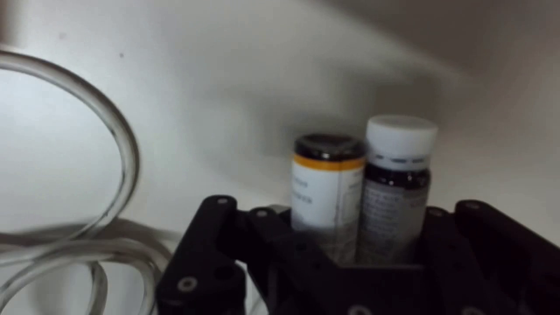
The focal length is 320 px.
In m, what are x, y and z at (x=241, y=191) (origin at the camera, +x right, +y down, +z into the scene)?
(-0.029, 0.024, 0.232)

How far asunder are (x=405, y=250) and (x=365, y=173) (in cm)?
3.3

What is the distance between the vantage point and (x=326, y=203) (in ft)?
0.366

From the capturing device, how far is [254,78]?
20.4cm

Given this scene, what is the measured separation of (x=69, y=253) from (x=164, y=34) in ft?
0.462

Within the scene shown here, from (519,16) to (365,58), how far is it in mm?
115

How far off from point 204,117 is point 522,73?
23.6cm

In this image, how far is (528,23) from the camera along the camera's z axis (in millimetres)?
227

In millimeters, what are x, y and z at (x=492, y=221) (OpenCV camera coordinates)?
(76, 22, 115)

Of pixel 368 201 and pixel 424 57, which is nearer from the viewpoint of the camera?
pixel 368 201

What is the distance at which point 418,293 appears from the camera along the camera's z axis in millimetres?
85

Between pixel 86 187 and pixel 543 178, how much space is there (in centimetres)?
36.9

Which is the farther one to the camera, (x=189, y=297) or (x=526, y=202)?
(x=526, y=202)

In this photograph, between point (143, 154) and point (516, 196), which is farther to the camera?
point (516, 196)

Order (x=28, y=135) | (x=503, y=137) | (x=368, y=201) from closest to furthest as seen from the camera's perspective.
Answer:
(x=368, y=201), (x=28, y=135), (x=503, y=137)

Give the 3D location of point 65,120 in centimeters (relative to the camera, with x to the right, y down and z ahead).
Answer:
(-12.8, -2.3, 19.1)

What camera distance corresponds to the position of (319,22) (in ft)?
0.652

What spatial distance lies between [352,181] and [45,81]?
0.180 metres

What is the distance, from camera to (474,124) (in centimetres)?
25.1

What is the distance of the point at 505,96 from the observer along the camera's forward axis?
24.6 centimetres

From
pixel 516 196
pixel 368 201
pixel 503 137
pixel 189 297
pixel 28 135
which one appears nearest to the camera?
pixel 189 297

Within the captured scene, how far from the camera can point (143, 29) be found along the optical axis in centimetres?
18.2

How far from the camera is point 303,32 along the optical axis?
0.199 m
